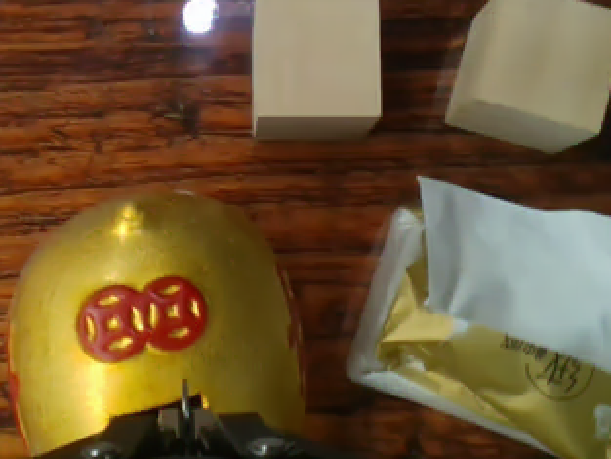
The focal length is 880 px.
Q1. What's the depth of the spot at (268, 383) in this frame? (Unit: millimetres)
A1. 356

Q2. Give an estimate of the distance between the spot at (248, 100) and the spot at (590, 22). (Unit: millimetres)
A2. 171

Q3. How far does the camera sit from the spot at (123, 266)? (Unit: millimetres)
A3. 343

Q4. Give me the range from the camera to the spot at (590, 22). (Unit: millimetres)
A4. 433

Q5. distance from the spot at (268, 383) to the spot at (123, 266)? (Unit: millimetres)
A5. 74

